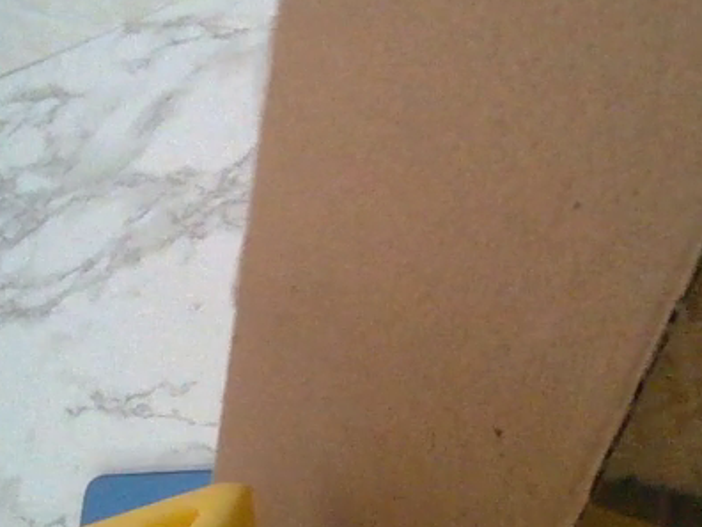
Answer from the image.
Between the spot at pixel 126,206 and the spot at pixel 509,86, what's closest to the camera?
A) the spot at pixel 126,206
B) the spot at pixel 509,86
B) the spot at pixel 509,86
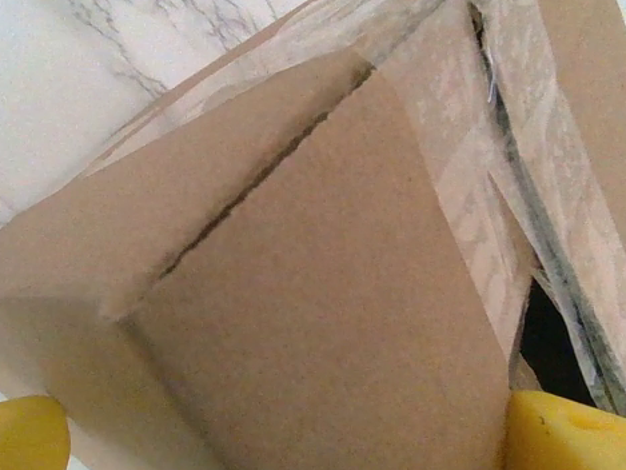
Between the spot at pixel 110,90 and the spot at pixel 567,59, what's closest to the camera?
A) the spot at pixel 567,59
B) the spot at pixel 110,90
A) the spot at pixel 567,59
